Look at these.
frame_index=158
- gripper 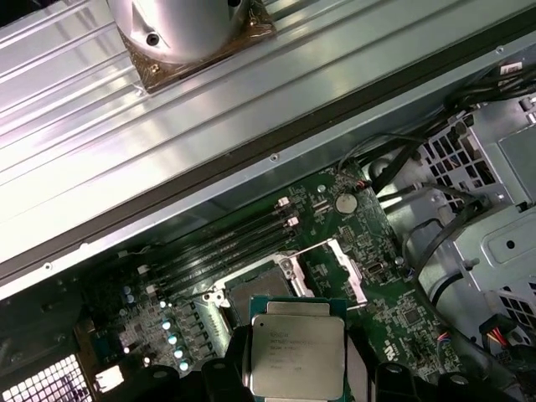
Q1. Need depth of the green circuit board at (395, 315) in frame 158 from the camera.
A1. 12.3 inches

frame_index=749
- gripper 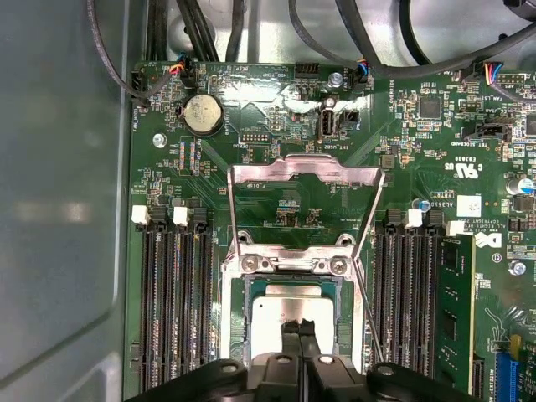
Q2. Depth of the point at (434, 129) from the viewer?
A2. 7.0 inches

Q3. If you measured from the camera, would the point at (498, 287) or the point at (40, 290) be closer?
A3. the point at (40, 290)

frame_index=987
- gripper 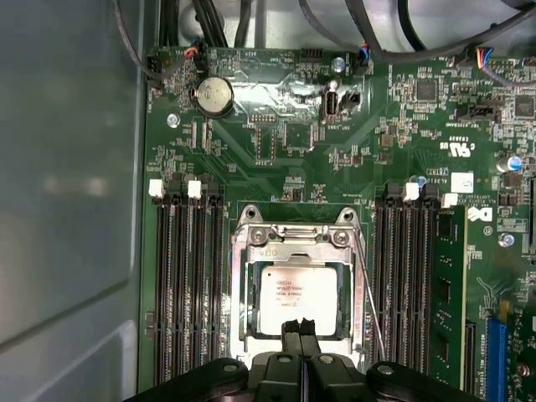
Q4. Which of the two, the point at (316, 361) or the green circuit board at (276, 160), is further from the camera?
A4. the green circuit board at (276, 160)

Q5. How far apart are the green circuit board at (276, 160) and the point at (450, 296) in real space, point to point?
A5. 4.6 inches

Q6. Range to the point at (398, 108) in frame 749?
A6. 7.1 inches

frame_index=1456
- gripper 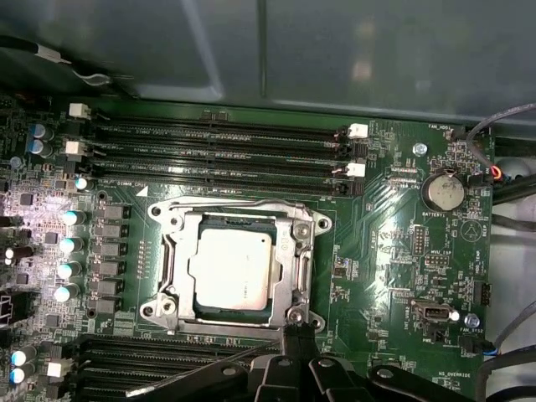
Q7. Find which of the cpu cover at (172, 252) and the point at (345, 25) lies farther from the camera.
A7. the cpu cover at (172, 252)

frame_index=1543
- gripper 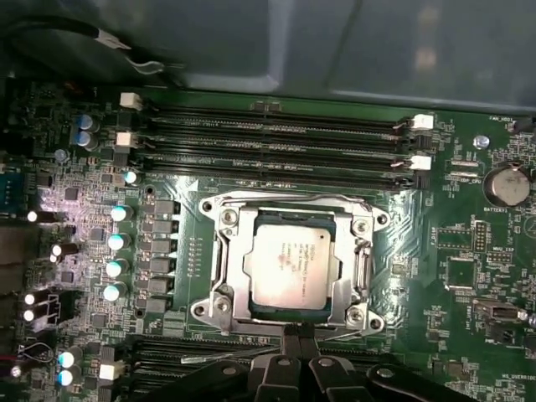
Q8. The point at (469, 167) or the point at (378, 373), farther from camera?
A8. the point at (469, 167)

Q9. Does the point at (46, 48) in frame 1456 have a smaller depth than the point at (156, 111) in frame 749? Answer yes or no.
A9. yes

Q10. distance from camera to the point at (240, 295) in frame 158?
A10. 12.5 inches

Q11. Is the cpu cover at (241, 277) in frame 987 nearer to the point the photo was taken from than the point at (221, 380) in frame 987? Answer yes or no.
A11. no

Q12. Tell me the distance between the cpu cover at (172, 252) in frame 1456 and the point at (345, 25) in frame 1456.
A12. 5.3 inches

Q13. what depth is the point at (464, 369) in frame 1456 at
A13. 7.3 inches

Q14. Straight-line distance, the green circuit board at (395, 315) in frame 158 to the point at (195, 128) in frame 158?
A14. 11.0 inches

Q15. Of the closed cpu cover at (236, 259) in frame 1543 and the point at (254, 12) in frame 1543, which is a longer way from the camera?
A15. the closed cpu cover at (236, 259) in frame 1543

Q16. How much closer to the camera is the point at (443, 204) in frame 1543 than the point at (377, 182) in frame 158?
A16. 6.1 inches

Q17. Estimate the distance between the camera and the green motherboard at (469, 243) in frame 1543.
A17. 7.0 inches

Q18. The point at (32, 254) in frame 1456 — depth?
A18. 7.3 inches

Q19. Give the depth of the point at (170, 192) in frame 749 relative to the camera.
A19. 7.1 inches

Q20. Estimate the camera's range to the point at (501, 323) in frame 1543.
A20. 6.9 inches

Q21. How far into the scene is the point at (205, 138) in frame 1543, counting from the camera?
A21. 7.1 inches

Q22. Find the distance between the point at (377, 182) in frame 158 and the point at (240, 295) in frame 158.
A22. 6.9 inches

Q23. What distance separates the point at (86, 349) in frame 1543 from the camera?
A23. 7.0 inches

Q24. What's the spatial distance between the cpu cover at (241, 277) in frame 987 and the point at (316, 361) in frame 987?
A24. 3.3 inches

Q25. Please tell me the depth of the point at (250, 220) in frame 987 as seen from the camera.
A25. 7.5 inches

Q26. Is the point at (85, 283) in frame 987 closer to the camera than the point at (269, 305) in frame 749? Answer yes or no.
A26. yes

